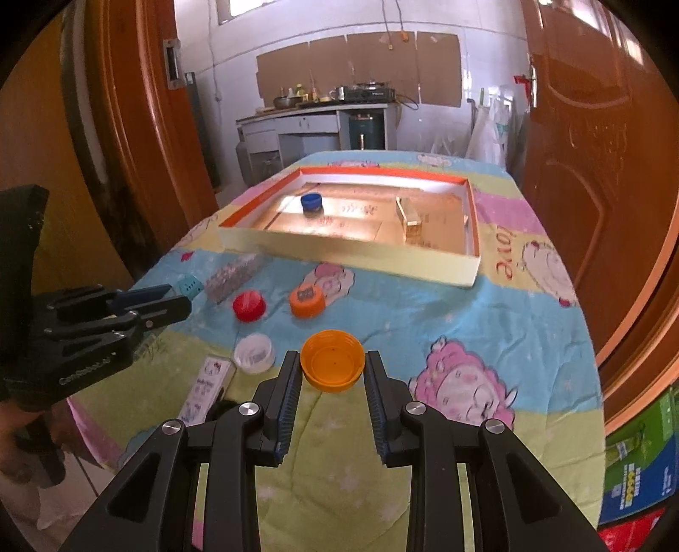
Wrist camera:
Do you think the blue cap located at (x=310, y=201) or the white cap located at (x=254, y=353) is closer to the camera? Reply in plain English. Between the blue cap located at (x=310, y=201) and the white cap located at (x=254, y=353), the one more in the foreground is the white cap.
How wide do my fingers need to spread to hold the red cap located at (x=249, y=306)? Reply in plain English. A grasp on the red cap located at (x=249, y=306) requires a jaw opening of about 2.9cm.
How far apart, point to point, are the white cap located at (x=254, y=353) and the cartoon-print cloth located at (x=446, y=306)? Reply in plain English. The vector from the white cap located at (x=254, y=353) to the cartoon-print cloth has a length of 15.9cm.
